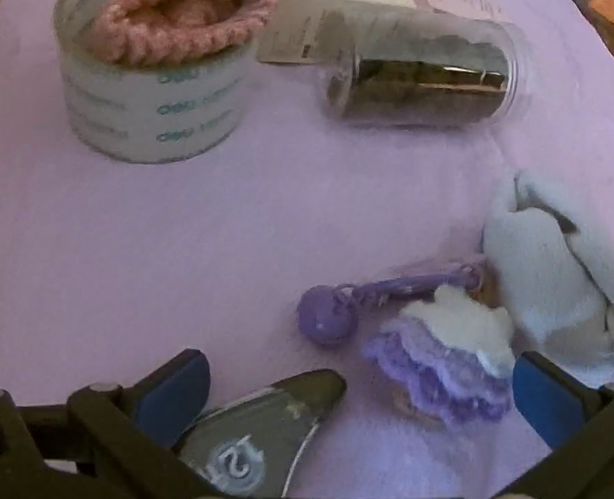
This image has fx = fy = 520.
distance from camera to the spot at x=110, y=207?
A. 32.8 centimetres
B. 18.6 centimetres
B
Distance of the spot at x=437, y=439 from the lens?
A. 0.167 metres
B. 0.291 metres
A
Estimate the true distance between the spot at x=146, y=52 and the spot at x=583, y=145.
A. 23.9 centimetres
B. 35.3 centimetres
A
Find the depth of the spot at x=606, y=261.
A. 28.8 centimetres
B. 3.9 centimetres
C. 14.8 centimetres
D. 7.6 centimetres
C
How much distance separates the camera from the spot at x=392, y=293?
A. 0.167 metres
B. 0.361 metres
A
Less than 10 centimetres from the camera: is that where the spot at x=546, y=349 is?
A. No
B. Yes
A
